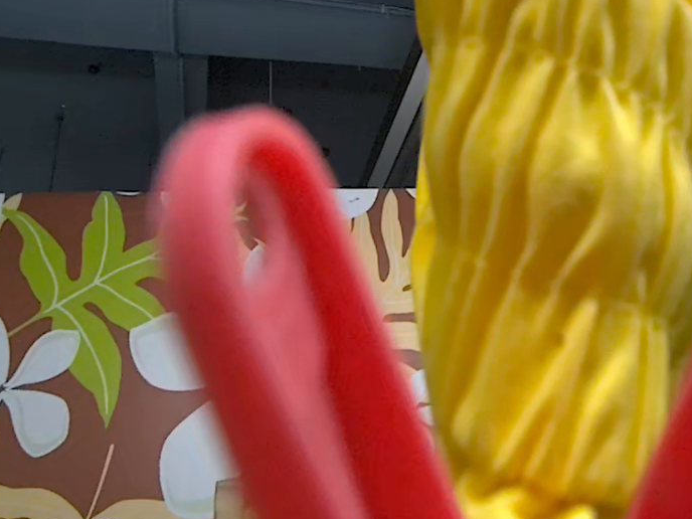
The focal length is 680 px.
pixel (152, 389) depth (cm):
81
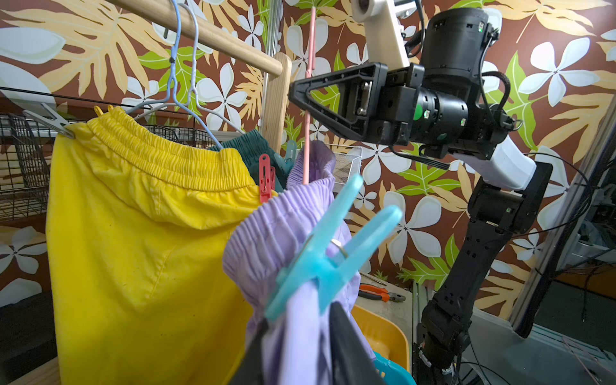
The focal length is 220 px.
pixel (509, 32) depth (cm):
58
